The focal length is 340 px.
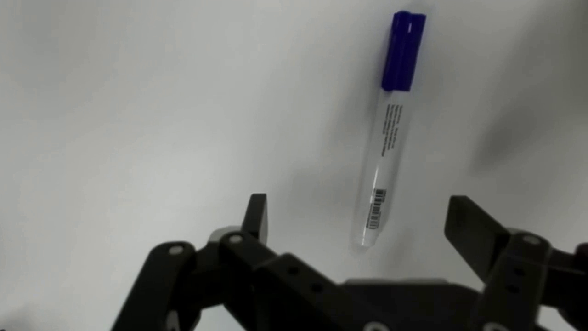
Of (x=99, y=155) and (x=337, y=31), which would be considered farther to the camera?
(x=99, y=155)

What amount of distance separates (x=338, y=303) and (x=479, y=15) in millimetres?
169

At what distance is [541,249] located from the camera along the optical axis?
0.11 m

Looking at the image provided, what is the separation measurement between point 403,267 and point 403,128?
95 millimetres

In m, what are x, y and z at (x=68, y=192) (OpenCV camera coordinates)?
(-0.158, 0.018, 0.235)

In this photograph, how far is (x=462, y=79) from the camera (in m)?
0.18

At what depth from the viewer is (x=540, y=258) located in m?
0.10

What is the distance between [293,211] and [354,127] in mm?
68

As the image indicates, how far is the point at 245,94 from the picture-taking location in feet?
0.66

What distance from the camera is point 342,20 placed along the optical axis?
18.1 cm

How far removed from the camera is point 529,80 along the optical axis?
0.593 feet

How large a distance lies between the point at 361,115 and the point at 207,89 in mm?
93

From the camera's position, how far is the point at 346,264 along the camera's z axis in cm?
23.0

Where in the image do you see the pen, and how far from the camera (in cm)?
(392,124), 18.2 cm

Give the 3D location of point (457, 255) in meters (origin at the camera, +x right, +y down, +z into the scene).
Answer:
(0.105, 0.057, 0.219)

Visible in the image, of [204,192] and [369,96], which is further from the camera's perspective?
[204,192]

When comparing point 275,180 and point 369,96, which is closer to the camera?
point 369,96

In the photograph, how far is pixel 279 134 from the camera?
205 millimetres
